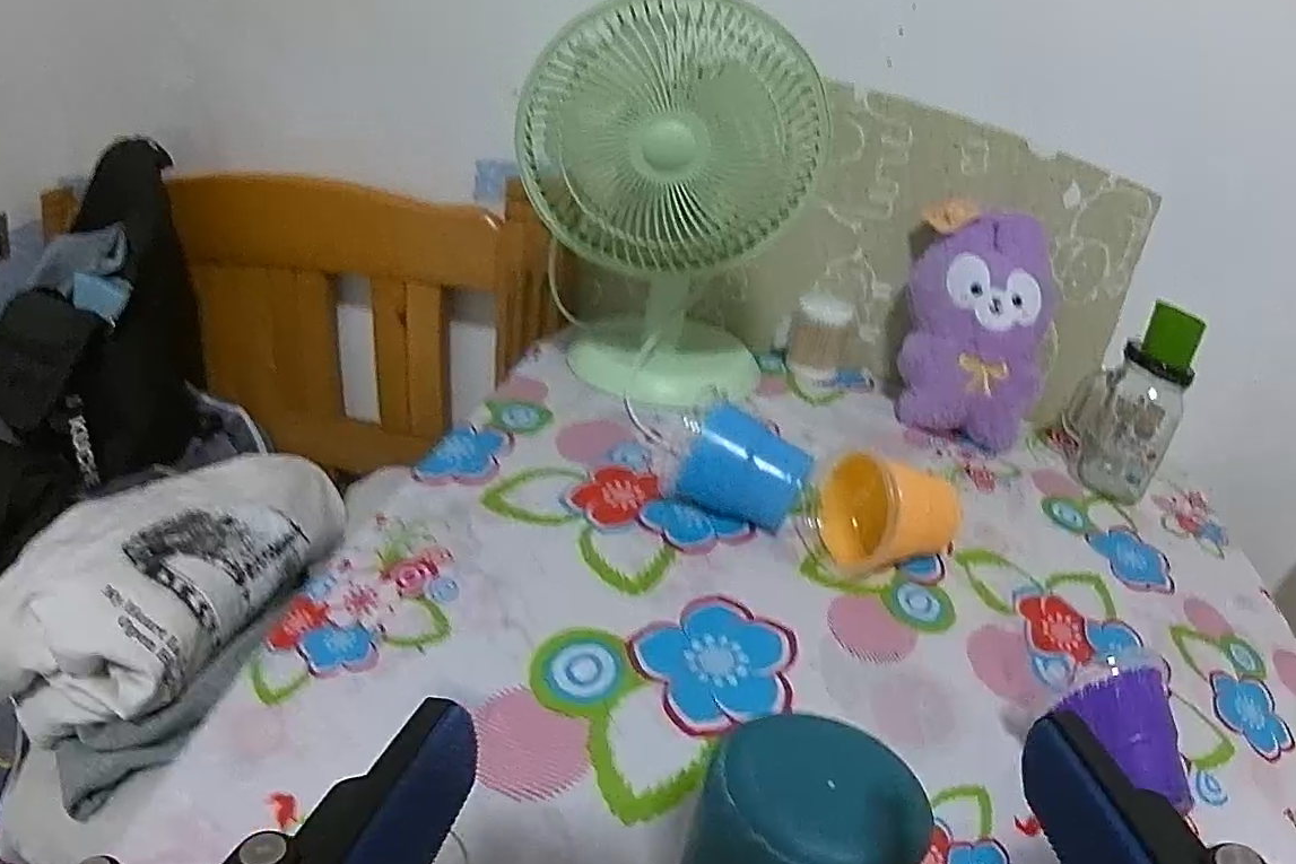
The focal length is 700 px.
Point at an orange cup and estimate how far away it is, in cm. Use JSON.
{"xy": [886, 507], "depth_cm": 42.1}
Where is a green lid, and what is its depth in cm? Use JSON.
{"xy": [1173, 338], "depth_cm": 51.2}
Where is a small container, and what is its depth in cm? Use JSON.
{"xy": [818, 326], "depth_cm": 64.2}
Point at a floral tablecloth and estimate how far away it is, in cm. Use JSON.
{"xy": [513, 740], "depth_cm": 28.2}
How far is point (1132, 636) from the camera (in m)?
0.42
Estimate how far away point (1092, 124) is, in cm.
53.8
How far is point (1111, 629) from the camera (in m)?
0.42
